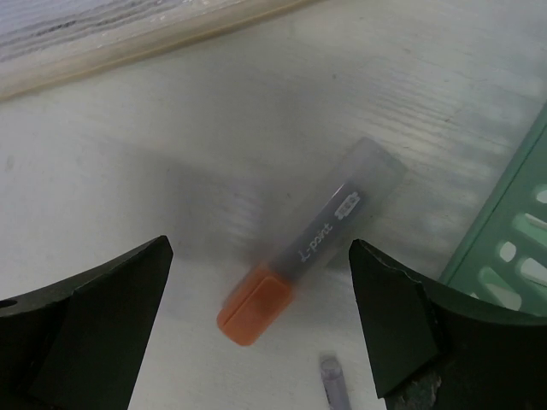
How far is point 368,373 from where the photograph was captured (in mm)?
177

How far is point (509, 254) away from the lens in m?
0.14

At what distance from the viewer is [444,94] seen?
13.4 centimetres

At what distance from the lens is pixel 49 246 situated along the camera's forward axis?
0.18 m

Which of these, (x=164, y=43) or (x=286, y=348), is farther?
(x=286, y=348)

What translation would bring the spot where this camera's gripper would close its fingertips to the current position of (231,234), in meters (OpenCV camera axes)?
(-0.015, -0.005, 0.015)

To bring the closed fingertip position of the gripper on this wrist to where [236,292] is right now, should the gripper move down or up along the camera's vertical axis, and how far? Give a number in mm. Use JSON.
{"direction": "down", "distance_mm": 26}

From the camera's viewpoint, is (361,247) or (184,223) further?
(184,223)

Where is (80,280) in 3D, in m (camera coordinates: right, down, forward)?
(-0.055, 0.020, 0.094)

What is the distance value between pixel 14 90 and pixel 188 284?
0.12m

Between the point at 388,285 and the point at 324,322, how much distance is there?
78mm

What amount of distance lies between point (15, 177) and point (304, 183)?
0.490 feet

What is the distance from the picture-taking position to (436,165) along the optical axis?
143 mm

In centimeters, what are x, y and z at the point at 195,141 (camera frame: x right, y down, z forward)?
(-3.6, -3.2, 15.3)

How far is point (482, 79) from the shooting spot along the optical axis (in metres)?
0.13

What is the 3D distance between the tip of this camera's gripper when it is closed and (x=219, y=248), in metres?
0.03

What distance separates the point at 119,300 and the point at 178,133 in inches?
3.21

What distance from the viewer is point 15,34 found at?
14.3 centimetres

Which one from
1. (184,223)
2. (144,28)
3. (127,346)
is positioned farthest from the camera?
(184,223)

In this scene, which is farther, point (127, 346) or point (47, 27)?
point (47, 27)

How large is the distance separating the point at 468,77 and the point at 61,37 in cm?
16.8

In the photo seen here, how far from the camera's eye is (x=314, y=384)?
0.18 m

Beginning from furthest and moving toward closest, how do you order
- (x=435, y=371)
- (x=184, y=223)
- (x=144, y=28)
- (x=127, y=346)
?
(x=184, y=223), (x=144, y=28), (x=127, y=346), (x=435, y=371)

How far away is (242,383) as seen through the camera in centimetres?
19.1

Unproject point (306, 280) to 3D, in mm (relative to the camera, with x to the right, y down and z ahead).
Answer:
(15, 33, 157)

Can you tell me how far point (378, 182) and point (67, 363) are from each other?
127mm

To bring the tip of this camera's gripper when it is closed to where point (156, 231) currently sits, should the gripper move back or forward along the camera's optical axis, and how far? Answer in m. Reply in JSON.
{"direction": "forward", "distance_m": 0.020}
